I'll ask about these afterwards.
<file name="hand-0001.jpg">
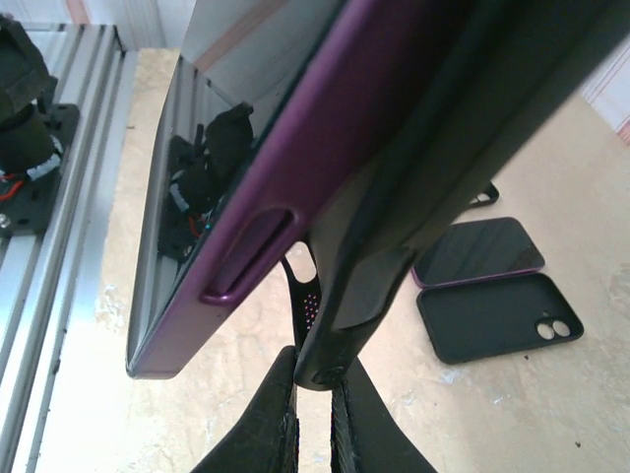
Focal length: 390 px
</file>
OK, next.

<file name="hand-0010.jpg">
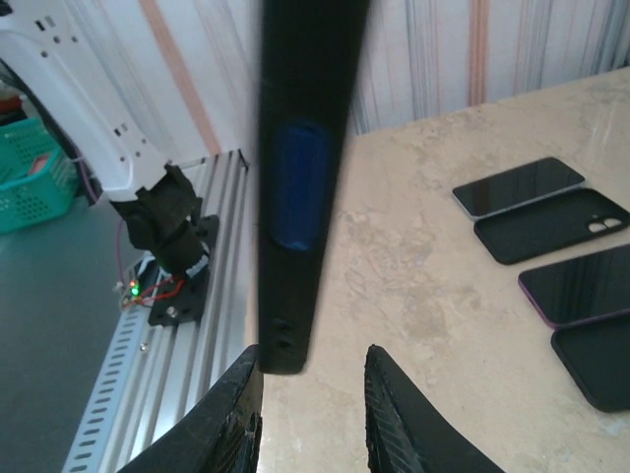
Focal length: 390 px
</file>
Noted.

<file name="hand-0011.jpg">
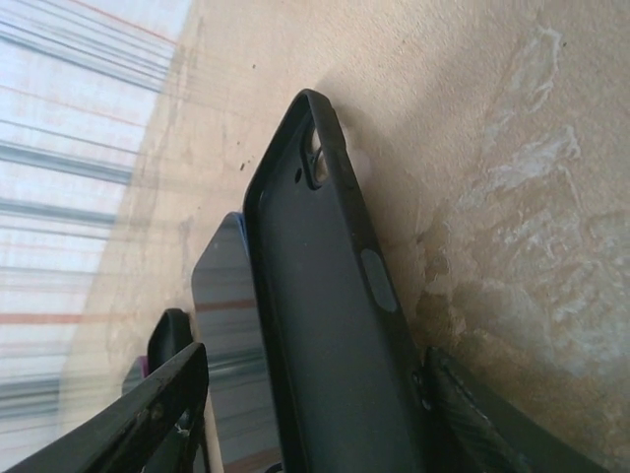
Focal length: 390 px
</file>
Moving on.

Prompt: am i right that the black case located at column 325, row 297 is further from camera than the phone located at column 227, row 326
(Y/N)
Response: N

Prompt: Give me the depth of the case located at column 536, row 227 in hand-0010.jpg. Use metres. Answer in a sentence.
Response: The camera is separated from the case located at column 536, row 227 in hand-0010.jpg by 0.44 metres.

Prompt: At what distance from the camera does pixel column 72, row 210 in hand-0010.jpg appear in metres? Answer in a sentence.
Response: Along the camera's viewing axis, pixel column 72, row 210 in hand-0010.jpg is 0.76 metres out.

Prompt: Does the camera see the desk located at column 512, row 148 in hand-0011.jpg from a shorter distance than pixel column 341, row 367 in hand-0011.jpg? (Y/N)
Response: Y

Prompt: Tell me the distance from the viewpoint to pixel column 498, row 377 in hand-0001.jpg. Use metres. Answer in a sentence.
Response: Along the camera's viewing axis, pixel column 498, row 377 in hand-0001.jpg is 0.34 metres out.

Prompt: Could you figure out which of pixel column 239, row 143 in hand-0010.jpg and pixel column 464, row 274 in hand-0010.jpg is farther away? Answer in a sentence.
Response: From the camera's viewpoint, the farther of pixel column 239, row 143 in hand-0010.jpg and pixel column 464, row 274 in hand-0010.jpg is pixel column 239, row 143 in hand-0010.jpg.

